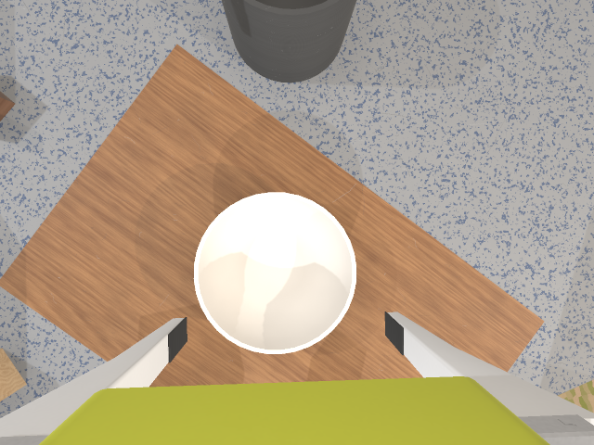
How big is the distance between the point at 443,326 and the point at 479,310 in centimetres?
3.3

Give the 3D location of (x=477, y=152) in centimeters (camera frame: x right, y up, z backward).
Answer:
(14.6, 5.7, -28.0)

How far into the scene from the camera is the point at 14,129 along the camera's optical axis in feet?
0.88

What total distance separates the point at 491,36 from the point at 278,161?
0.20m

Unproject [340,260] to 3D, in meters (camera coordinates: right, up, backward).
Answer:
(0.032, -0.029, -0.258)

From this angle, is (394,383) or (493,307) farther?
(493,307)

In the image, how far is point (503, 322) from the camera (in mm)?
283

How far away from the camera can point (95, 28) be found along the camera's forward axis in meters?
0.27

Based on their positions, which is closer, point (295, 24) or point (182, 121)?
point (295, 24)

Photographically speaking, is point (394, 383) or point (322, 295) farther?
point (322, 295)

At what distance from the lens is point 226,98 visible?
0.27 metres

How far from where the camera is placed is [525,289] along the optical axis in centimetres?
28.4

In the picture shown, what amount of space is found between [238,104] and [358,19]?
0.385 feet

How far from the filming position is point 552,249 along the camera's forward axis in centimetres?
28.4

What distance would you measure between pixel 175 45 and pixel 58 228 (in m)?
0.17

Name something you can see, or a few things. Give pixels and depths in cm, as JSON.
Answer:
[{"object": "bowl", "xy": [275, 273], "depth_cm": 27.2}]

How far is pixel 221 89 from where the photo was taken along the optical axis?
0.27 meters

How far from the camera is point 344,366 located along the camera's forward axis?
0.28 meters
